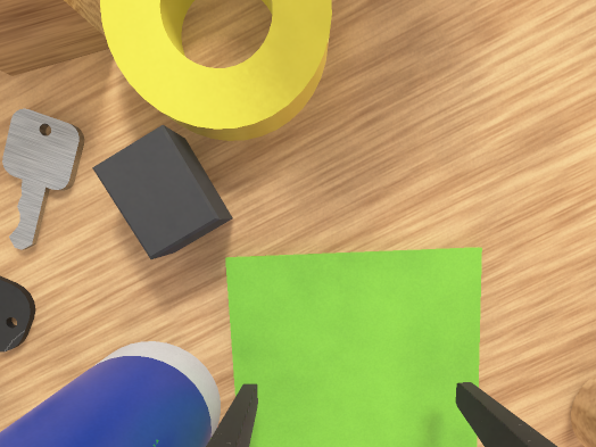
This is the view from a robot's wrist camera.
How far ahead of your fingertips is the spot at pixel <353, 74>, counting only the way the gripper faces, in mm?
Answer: 22 mm
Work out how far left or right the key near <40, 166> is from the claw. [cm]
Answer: left 10.6 cm
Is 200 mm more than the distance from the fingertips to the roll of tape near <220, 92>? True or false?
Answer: true
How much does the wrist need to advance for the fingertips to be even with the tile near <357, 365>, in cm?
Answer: 1.9 cm
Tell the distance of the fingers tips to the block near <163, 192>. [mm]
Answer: 86 mm
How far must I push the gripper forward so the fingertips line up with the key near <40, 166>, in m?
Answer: 0.019 m
